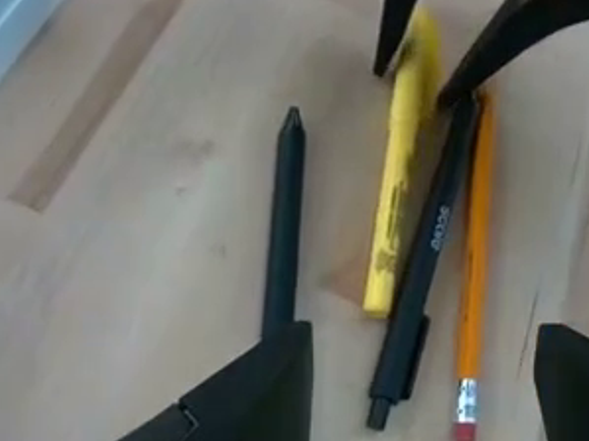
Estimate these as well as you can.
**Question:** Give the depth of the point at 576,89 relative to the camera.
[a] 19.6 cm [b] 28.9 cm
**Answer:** b

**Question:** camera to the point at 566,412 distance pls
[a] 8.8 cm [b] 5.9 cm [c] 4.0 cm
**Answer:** a

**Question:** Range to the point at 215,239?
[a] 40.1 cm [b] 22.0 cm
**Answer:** b

